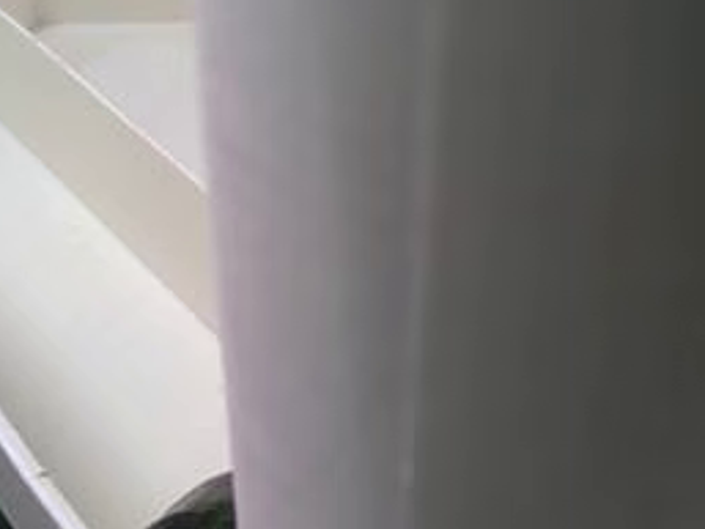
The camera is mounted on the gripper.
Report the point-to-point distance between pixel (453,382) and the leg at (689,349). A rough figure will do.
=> 1 cm.
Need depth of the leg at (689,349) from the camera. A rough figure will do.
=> 5 cm.
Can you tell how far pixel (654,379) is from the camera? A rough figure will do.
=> 5 cm.
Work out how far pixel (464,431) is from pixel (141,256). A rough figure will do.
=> 18 cm.
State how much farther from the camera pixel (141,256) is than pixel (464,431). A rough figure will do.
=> 18 cm.
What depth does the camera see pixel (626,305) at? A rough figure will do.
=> 5 cm.
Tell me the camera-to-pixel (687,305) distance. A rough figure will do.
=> 5 cm.
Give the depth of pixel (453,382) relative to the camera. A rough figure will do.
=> 5 cm.
